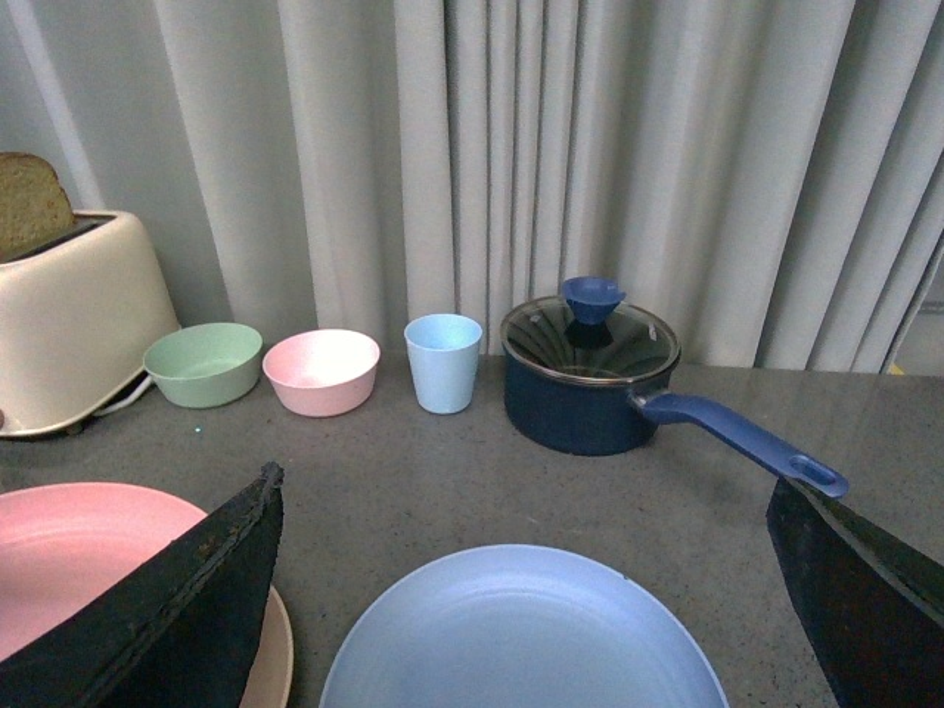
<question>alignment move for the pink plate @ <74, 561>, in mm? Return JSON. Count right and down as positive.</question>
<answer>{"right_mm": -285, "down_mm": 253}</answer>
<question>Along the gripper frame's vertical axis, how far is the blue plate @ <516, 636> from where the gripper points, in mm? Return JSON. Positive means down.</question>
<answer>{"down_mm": 271}</answer>
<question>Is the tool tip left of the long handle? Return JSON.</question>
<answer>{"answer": true}</answer>
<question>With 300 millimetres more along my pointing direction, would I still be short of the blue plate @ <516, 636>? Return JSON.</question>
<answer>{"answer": false}</answer>
